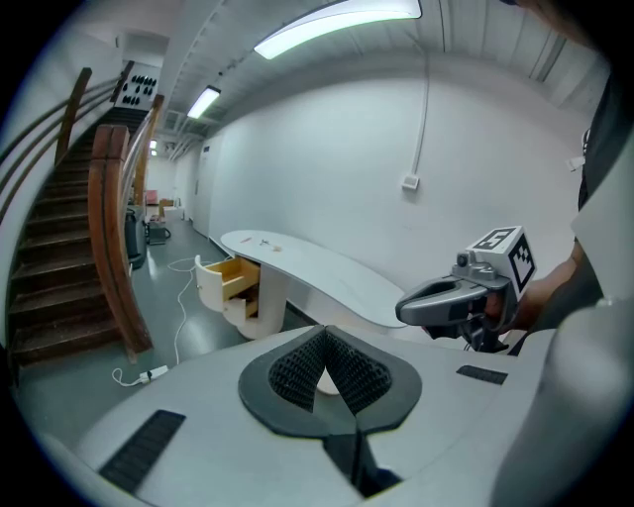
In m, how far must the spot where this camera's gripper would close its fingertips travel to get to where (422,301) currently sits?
0.110

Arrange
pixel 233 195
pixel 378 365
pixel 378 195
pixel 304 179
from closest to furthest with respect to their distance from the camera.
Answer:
pixel 378 365
pixel 378 195
pixel 304 179
pixel 233 195

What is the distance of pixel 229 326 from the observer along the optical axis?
3.440 feet

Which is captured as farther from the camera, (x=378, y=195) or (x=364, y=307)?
(x=378, y=195)

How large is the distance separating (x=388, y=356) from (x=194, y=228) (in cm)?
417.9

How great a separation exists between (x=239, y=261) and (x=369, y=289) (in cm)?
83.1

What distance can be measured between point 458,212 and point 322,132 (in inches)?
45.18

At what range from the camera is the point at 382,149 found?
2.738 ft

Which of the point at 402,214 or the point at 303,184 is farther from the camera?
the point at 303,184

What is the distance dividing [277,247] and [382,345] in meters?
0.895

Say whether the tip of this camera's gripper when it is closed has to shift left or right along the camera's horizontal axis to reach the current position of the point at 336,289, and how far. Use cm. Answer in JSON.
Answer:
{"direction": "right", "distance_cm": 5.2}

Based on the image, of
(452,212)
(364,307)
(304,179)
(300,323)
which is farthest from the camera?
(300,323)

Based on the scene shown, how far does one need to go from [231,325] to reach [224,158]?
246.1cm

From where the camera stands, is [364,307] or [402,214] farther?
[402,214]

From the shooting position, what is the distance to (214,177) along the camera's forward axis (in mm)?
2189

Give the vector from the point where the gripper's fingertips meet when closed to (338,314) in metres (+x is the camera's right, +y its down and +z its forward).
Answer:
(0.129, 0.460, 1.071)

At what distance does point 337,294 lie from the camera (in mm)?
572

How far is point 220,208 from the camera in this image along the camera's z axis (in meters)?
2.106

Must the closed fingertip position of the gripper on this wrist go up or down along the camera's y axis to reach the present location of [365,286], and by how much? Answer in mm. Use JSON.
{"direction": "down", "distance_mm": 111}

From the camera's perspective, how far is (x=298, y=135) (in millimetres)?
1160

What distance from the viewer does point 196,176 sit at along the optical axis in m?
2.703

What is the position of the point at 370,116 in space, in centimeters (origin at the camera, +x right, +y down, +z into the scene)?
(35.2, -97.7, 82.4)

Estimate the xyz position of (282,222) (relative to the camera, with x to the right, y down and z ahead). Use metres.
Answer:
(-0.367, -0.286, 1.376)

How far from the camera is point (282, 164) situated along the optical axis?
51.06 inches

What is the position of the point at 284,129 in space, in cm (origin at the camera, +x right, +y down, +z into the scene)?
(-37.1, -124.5, 123.7)

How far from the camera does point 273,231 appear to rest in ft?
4.785

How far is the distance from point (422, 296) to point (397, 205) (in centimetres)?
83.3
